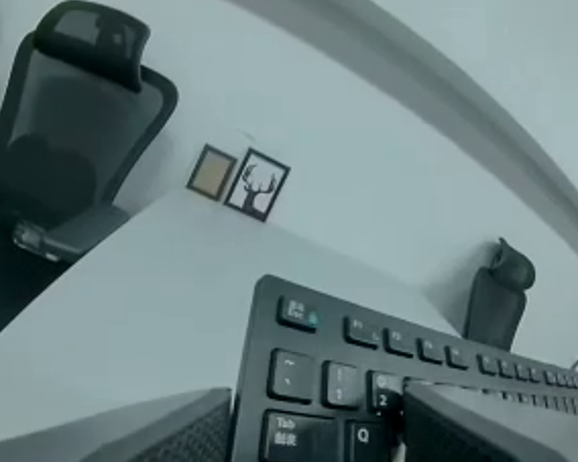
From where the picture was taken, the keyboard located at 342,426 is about 8.9 centimetres away.
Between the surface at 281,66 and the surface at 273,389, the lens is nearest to the surface at 273,389.
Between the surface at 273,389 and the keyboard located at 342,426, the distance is 2.7 centimetres.
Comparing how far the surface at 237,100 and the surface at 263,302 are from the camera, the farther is the surface at 237,100.
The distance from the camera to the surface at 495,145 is 72.7 centimetres.
